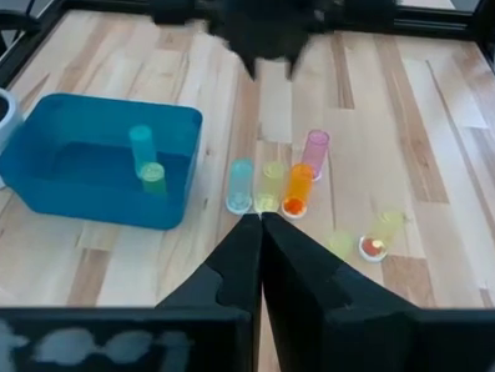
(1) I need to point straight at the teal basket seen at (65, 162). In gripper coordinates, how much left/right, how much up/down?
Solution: 199 millimetres left, then 106 millimetres down
